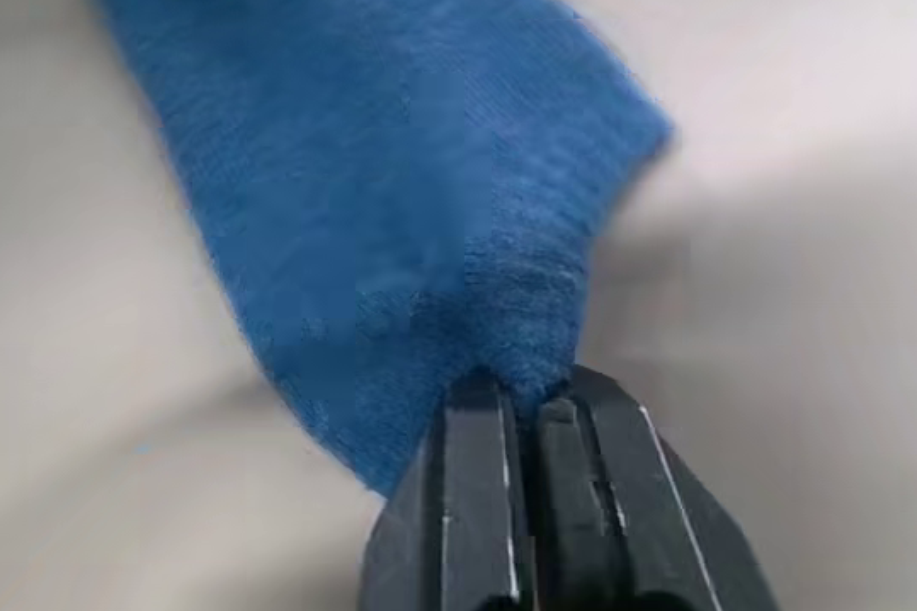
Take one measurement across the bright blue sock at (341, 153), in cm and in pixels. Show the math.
True size ~ 7.3 cm
Edges: (197, 216), (598, 42)
Apparent size = sqrt((598 - 197)**2 + (216 - 42)**2) = 437 px
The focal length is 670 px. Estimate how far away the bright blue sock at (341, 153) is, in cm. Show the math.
Distance from the camera = focal length * true size / apparent size = 670 * 7.3 / 437 = 11.2 cm
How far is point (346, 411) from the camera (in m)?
0.10
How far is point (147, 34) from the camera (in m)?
0.13
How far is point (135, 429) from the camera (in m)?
0.11
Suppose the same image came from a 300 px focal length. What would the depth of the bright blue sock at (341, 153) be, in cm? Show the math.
Distance from the camera = focal length * true size / apparent size = 300 * 7.3 / 437 = 5.0 cm
